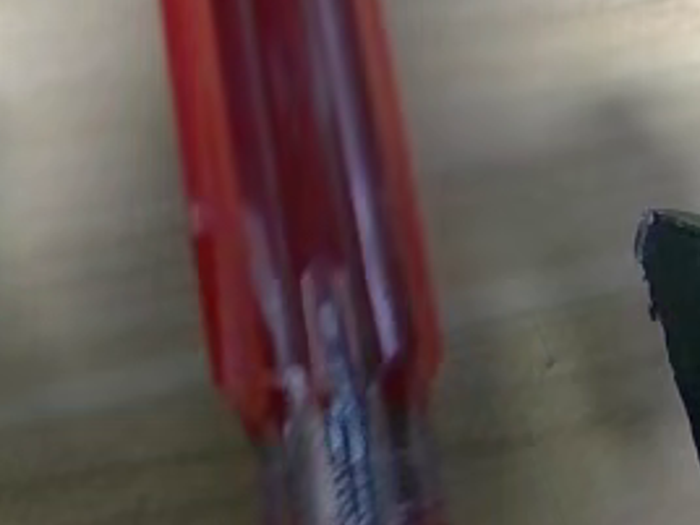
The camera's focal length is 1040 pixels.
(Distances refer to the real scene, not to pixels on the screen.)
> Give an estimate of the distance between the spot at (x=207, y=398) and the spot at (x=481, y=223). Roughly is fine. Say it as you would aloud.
Four centimetres.
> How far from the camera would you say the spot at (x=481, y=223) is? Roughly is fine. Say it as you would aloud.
Twelve centimetres.
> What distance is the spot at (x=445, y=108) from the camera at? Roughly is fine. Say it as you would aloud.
Twelve centimetres.
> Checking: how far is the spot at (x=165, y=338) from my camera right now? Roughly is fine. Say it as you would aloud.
Eleven centimetres.
